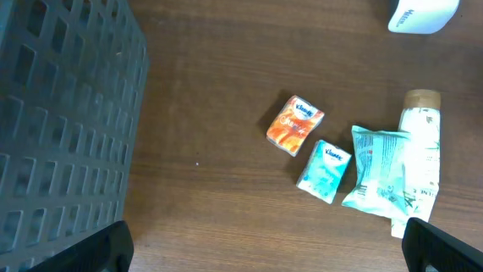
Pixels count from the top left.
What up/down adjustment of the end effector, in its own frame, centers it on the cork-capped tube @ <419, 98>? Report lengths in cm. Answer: down 4.9 cm
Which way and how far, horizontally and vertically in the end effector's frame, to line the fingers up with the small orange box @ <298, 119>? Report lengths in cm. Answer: right 4.0 cm, down 7.9 cm
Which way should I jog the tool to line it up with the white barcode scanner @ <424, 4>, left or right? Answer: right
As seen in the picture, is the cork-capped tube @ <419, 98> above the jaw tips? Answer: yes
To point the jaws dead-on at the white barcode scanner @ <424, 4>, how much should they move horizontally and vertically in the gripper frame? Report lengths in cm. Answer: right 22.8 cm, up 7.2 cm
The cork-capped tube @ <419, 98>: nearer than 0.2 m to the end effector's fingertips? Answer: no
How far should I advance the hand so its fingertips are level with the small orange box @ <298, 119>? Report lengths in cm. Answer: 29.6 cm
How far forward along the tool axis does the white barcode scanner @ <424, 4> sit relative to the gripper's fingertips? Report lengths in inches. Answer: 14.9 in
